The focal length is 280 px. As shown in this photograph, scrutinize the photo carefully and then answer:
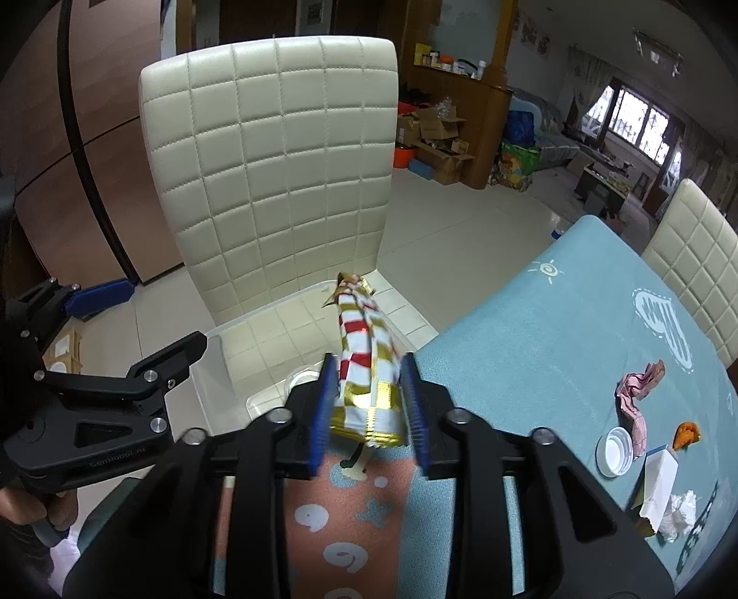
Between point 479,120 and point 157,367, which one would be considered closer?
point 157,367

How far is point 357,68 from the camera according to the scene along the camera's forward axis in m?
0.327

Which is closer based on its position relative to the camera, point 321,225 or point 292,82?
point 292,82

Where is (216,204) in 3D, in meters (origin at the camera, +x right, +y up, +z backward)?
(-0.217, 0.131, -0.351)

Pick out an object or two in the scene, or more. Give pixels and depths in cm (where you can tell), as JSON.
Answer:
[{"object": "light blue cloth", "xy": [554, 332], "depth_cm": 21.0}, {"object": "white round cap", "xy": [614, 450]}, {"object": "pink crumpled wrapper", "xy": [639, 392]}, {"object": "white box", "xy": [660, 484]}]

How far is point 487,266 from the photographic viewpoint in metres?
1.425

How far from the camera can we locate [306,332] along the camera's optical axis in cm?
52.1

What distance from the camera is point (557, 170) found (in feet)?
9.486

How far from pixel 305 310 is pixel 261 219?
7.77 inches

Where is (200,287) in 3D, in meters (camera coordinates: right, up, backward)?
(-0.284, 0.014, -0.425)

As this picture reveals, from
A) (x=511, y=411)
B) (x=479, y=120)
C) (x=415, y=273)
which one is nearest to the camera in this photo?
(x=511, y=411)

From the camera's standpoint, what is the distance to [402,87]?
1.880 metres

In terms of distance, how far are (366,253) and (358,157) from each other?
22.5 centimetres

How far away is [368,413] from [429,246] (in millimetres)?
1448

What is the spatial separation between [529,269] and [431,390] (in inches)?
9.57

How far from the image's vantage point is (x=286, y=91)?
308 mm

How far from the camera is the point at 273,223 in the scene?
436 mm

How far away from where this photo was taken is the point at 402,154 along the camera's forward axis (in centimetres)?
204.7
